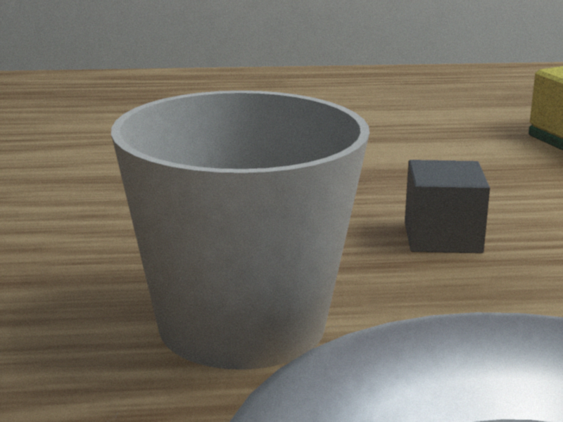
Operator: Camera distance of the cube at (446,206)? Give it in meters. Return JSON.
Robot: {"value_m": 0.426}
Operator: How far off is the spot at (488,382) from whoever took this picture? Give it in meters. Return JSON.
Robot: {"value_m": 0.324}
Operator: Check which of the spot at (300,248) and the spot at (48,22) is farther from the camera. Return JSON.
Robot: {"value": "spot at (48,22)"}
